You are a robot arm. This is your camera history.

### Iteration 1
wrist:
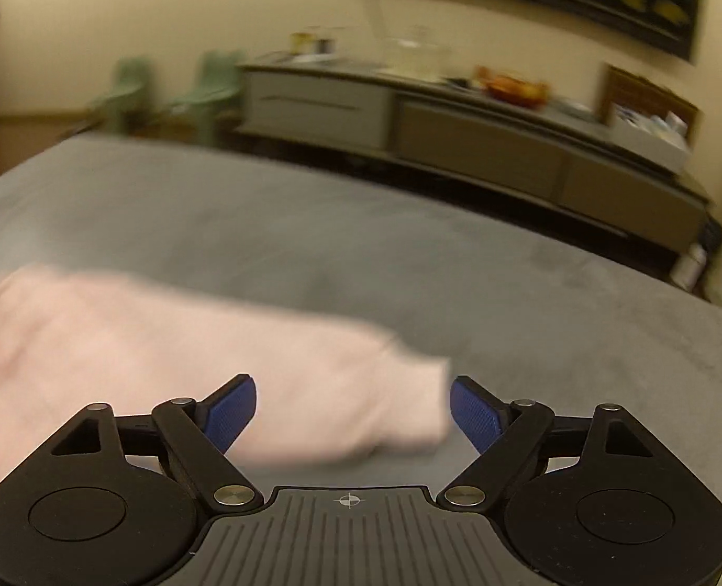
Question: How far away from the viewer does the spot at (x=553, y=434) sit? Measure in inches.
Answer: 3.1 in.

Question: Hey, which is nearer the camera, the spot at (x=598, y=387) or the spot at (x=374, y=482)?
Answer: The spot at (x=374, y=482).


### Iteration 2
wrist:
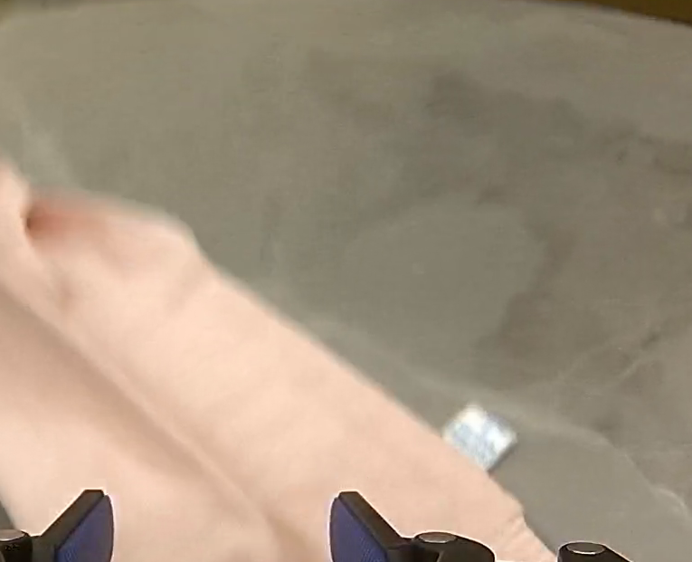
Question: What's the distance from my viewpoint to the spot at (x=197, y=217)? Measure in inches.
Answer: 13.4 in.

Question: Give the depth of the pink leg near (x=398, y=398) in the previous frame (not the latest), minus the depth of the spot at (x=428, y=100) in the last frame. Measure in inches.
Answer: -6.3 in.

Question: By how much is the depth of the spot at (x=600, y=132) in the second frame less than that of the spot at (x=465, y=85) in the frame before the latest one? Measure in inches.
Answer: 31.5 in.

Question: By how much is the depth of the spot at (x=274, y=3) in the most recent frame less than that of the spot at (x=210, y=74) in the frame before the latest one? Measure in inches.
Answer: 37.8 in.

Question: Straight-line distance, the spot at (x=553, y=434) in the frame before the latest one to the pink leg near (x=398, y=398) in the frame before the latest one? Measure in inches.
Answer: 6.7 in.

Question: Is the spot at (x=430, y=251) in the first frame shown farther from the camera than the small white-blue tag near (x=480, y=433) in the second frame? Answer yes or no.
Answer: Yes.

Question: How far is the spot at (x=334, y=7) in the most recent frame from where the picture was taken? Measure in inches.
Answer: 22.1 in.

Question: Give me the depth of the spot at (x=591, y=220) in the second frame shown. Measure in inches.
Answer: 12.0 in.

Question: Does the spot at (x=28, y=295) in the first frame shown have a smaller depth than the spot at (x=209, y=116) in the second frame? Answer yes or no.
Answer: Yes.

